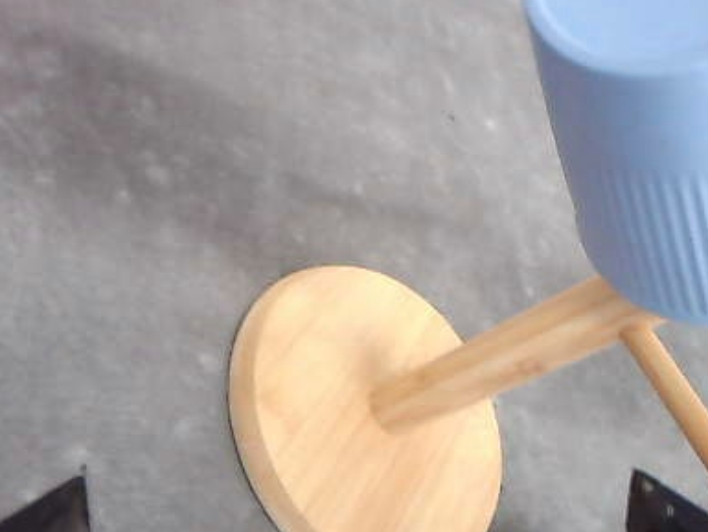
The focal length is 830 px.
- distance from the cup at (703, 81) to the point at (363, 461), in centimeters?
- 24.5 cm
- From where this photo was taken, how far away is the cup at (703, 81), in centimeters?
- 15.8 cm
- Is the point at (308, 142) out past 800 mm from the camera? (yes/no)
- no
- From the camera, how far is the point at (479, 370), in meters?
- 0.335 m
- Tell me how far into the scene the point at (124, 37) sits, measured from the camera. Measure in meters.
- 0.406 m
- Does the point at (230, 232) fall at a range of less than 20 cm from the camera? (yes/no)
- no
